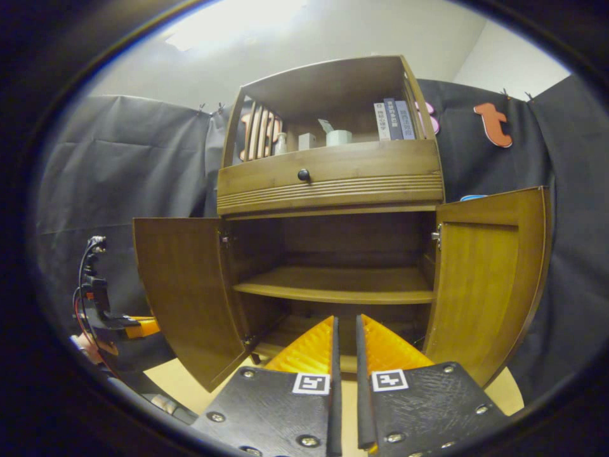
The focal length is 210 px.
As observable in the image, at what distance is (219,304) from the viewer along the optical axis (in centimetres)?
45.7

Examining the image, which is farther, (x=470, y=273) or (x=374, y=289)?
(x=374, y=289)

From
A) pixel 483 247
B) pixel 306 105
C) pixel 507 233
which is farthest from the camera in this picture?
pixel 306 105

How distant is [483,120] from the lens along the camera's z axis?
18.92 inches

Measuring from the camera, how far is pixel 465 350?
15.6 cm

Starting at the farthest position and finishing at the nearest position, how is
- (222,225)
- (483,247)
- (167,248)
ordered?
1. (222,225)
2. (167,248)
3. (483,247)

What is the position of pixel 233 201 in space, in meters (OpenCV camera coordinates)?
(-0.169, -0.071, 0.459)

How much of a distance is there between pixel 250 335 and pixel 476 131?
116.9 centimetres

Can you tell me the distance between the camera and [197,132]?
2.685 ft

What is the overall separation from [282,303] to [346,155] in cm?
63.2

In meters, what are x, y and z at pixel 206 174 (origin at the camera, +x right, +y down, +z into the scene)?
(-0.460, -0.278, 0.836)

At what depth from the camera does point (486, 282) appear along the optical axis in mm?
145

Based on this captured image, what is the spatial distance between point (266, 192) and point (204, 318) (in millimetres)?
363

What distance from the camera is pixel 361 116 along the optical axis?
65.3 cm

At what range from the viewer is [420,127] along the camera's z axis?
0.389 metres

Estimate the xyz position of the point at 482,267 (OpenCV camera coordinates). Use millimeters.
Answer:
(194, 49, 158)

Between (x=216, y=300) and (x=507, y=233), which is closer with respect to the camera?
(x=507, y=233)

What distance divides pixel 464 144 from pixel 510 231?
2.331 feet

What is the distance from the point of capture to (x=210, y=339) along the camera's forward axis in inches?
15.58

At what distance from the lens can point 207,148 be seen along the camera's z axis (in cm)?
85.0

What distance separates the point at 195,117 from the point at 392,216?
3.536 ft

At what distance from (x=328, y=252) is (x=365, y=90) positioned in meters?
0.688

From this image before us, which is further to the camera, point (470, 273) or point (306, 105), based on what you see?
point (306, 105)
